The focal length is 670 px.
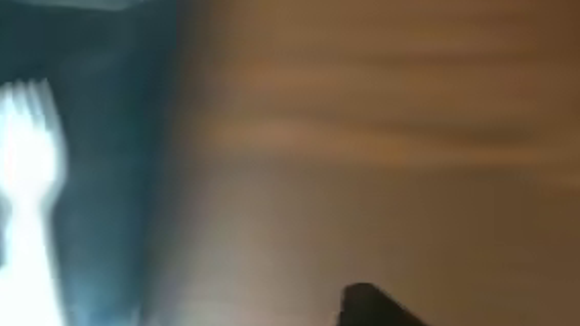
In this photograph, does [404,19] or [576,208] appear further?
[576,208]

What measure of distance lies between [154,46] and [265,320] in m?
0.133

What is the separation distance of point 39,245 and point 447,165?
0.592 ft

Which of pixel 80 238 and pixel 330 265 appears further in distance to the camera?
pixel 330 265

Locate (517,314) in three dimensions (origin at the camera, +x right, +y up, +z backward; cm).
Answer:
(9.5, -6.5, -32.7)

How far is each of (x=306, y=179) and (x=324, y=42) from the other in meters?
0.060

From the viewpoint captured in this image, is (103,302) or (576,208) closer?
(103,302)

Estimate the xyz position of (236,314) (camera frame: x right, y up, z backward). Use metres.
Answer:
(-0.025, -0.068, -0.311)

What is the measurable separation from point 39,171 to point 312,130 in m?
0.120

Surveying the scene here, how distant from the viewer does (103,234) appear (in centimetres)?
29.0

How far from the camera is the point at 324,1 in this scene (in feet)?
0.955

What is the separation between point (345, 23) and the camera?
0.294 meters

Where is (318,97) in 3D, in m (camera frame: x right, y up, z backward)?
(0.011, 0.029, -0.298)

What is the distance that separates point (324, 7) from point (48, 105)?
0.127 meters

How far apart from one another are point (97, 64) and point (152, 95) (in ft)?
0.091

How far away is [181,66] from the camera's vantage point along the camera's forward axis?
28.7 centimetres

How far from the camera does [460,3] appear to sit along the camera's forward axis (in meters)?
0.299

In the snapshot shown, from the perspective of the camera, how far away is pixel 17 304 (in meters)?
0.283

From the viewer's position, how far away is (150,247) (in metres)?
0.300

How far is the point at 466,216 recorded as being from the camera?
1.037ft

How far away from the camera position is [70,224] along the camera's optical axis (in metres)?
0.286
